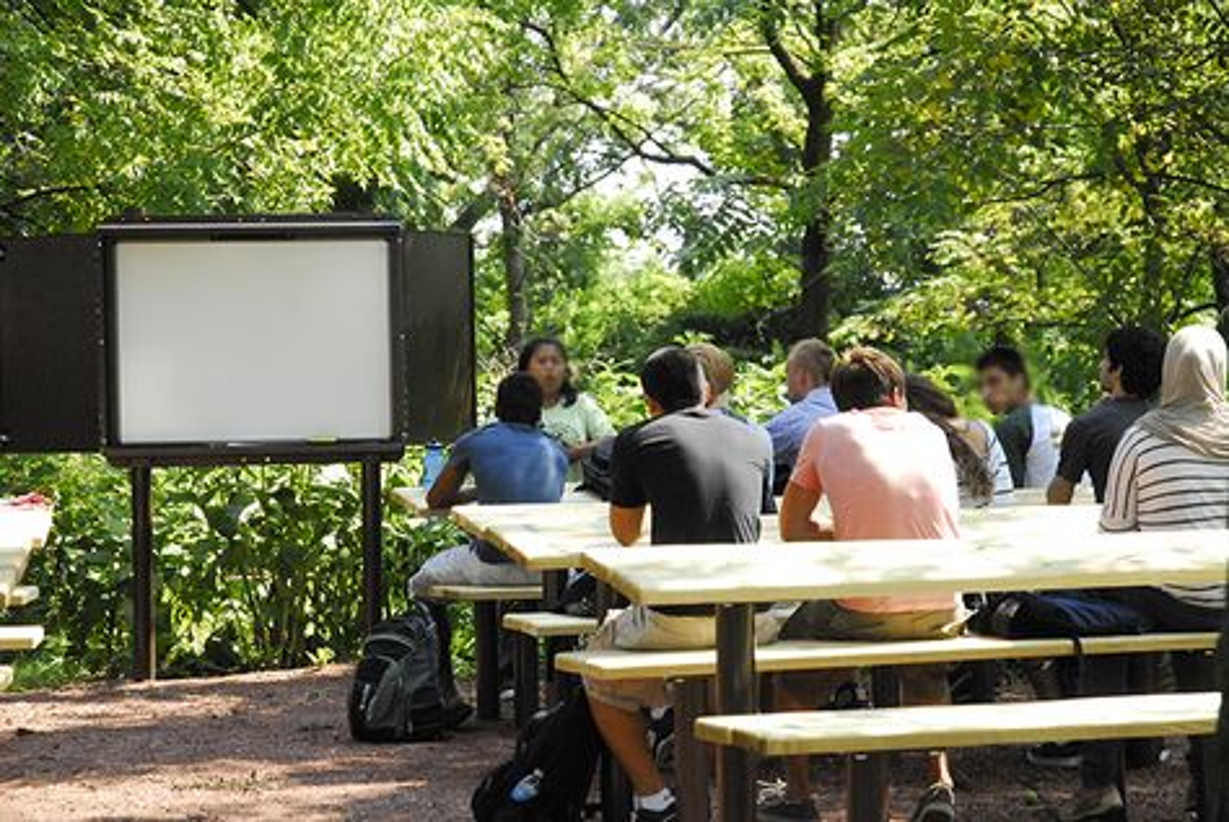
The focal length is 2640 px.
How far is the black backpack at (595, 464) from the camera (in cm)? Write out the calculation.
Endpoints: (606, 436), (601, 499)
Actual size ~ 26.5 cm
Size in pixels = sqrt((606 - 601)**2 + (499 - 436)**2) = 63 px
Distance from the camera = focal length * actual size / size in pixels = 2640 * 26.5 / 63 = 1110.5 cm
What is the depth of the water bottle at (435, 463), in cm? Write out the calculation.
Endpoints: (437, 443), (429, 489)
Actual size ~ 22.0 cm
Size in pixels = sqrt((437 - 429)**2 + (489 - 443)**2) = 47 px
Distance from the camera = focal length * actual size / size in pixels = 2640 * 22.0 / 47 = 1235.7 cm
